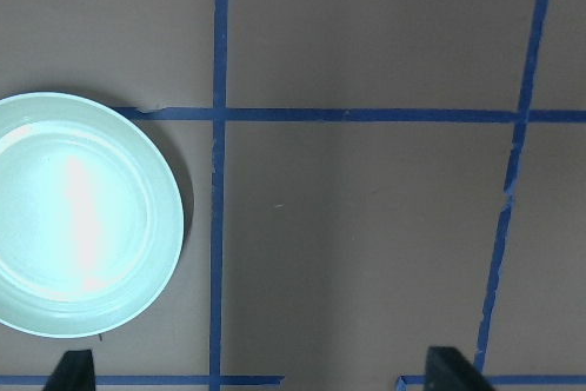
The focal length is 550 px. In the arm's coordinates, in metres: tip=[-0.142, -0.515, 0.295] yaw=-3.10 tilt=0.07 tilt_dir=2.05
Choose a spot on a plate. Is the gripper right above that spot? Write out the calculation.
Plate: at (57, 212)
Going straight down, the gripper lands at: (230, 178)
Error right in the picture ≈ -0.140 m
Error up in the picture ≈ -0.024 m
Picture right, in the arm's axes = (cos(yaw), sin(yaw)) = (cos(-3.10), sin(-3.10)) = (-0.999, -0.042)
Picture up, in the arm's axes = (-sin(yaw), cos(yaw)) = (0.042, -0.999)
Move = error right × picture right + error up × picture up = -0.140 × (-0.999, -0.042) + (-0.024) × (0.042, -0.999) = (0.139, 0.030) m
Goal = tip + move = (-0.142, -0.515) + (0.139, 0.030) = (-0.003, -0.485) m
Distance to move = √(0.139² + 0.030²) = 0.142 m
Lined up (within 0.02 m)? 0.142 ≥ 0.02, so no
